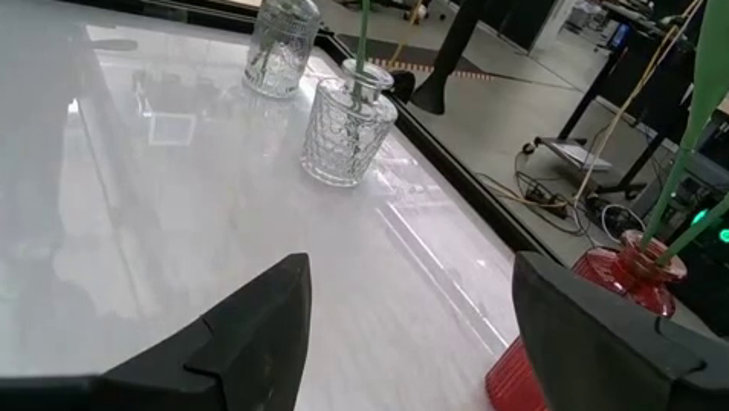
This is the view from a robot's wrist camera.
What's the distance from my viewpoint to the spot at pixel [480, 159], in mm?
2901 mm.
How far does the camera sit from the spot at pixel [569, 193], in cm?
Depth: 292.7 cm.
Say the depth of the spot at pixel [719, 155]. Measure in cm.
The depth is 258.3 cm.
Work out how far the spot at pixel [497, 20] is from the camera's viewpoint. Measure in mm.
About 5745 mm from the camera.
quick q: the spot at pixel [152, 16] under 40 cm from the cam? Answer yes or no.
No.
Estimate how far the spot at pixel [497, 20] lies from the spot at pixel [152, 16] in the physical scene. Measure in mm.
Roughly 5799 mm.
